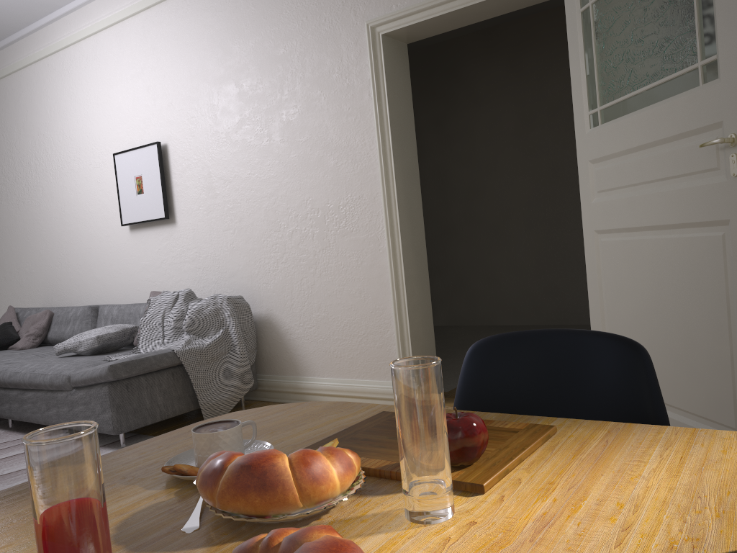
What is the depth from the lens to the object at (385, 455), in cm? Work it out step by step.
Edge pixels: (310, 445), (521, 462)
Real span across the view ≈ 25.4 cm
Span in pixels = √((521 - 310)² + (462 - 445)²) = 212 px
Focal length ≈ 640 px
Distance = focal length × real span / span in pixels = 640 × 25.4 / 212 = 76.7 cm
